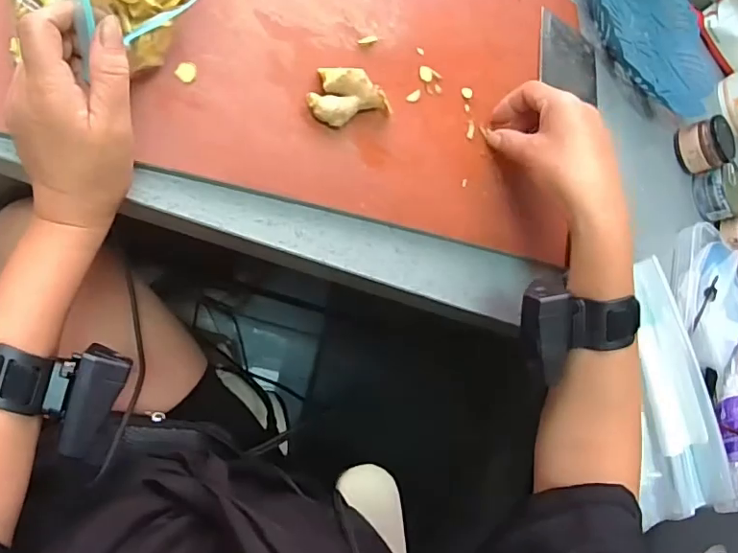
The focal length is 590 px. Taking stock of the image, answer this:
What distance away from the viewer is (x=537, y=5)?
0.54m

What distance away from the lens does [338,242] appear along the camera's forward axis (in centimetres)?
41.4

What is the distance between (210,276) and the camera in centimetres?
113.9

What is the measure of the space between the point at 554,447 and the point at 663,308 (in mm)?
232

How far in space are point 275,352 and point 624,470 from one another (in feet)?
3.19

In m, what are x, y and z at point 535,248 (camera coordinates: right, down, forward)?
(0.145, -0.022, 0.496)

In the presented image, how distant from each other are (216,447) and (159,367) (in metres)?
0.09

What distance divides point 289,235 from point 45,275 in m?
0.17

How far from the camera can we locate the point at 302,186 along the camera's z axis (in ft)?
1.29

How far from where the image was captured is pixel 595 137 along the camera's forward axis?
0.40 meters

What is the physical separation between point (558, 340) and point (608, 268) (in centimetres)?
5.9

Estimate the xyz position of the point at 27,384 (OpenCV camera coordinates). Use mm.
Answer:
(-183, 63, 279)

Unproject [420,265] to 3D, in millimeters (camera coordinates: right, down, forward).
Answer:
(39, -8, 444)

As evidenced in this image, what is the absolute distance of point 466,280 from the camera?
0.47m

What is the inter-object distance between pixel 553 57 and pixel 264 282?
2.469ft

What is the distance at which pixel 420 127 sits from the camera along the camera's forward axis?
1.463 feet

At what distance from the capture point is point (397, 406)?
112.3 centimetres

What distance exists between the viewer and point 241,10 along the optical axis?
0.39 m
